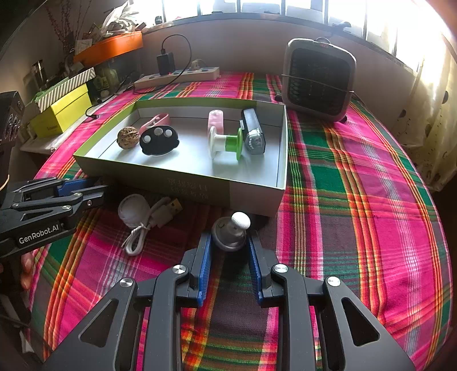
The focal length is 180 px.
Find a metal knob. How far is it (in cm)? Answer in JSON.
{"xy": [228, 237], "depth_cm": 11.2}
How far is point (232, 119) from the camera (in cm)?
22.9
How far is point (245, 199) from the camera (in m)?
0.126
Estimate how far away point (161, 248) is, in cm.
12.5
